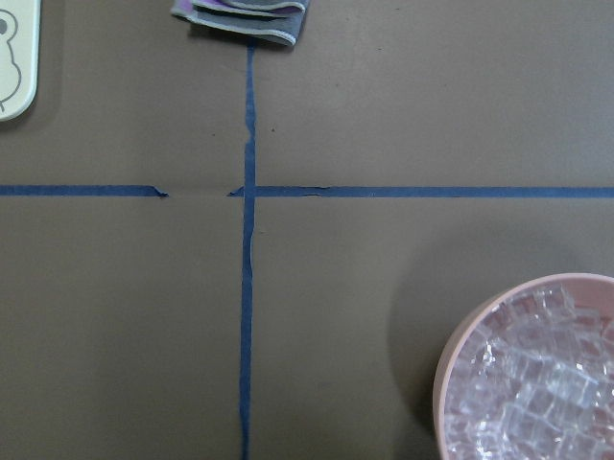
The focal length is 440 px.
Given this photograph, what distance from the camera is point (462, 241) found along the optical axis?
1.342 feet

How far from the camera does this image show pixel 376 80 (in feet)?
1.378

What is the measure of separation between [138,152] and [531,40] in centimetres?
38.9

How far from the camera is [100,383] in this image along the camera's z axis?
38.5cm

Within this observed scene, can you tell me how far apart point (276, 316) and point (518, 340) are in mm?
200

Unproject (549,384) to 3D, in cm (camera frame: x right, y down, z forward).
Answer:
(18.4, 12.0, 33.8)

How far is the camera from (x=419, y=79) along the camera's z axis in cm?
42.2

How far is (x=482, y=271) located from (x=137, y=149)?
334mm

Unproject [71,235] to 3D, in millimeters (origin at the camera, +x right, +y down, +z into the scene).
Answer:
(-211, 6, 396)

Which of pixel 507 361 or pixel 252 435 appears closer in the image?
pixel 507 361

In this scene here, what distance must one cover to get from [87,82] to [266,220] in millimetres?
209

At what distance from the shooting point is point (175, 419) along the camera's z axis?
0.385m

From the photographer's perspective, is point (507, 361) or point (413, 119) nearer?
point (507, 361)

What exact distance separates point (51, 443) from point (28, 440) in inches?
0.78

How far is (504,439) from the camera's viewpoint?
1.091ft

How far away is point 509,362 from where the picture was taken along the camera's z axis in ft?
1.121

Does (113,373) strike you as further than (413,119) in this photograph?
No

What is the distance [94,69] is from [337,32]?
0.229 meters

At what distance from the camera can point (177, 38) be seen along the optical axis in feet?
1.365

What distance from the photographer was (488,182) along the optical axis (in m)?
0.415

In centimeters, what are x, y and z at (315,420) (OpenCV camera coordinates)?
(0.6, 16.8, 38.9)
